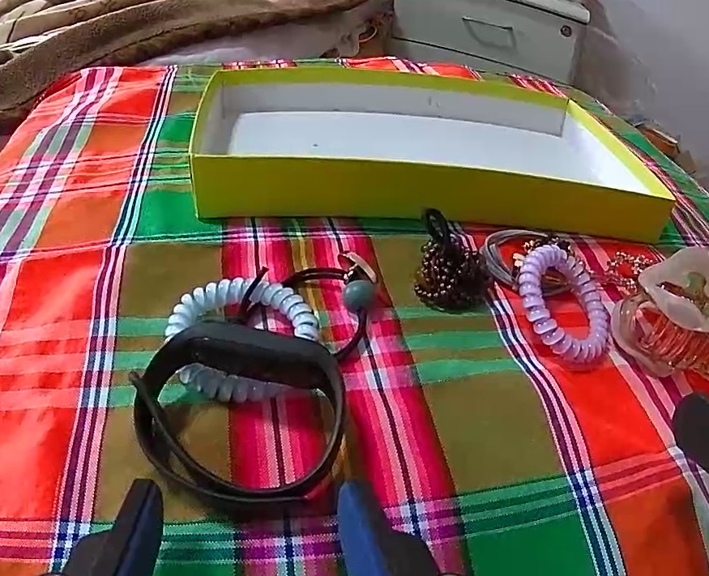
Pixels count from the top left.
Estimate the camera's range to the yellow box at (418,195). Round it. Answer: 24 centimeters
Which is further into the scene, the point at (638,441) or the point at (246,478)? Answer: the point at (638,441)
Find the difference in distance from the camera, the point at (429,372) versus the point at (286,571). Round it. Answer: 6 centimeters
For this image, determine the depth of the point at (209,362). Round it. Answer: 15 centimeters
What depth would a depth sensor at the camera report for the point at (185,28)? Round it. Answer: 57 centimeters
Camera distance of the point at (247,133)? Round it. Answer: 31 centimeters
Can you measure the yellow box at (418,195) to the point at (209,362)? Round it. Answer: 14 centimeters
